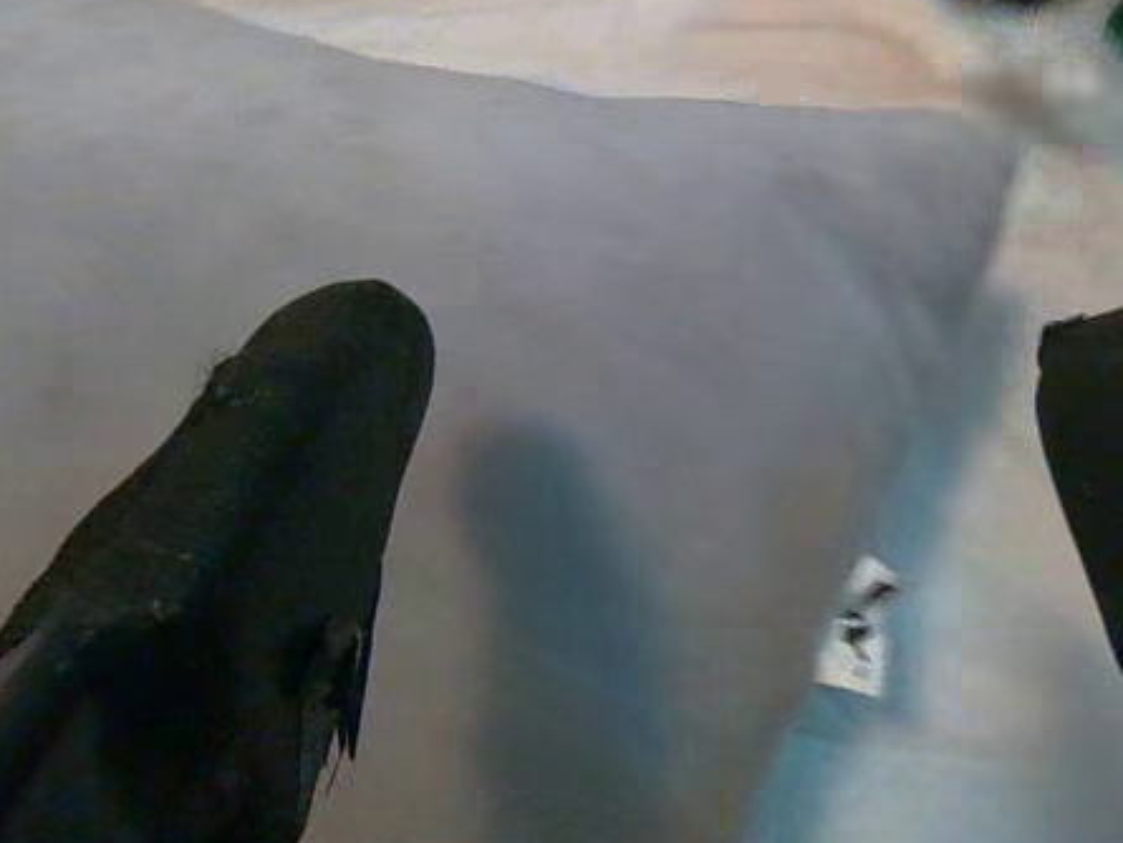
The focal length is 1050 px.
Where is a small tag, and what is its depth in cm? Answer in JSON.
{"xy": [854, 657], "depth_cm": 19.0}
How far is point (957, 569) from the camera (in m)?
0.265
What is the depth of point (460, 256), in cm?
16.1
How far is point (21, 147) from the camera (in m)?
0.178
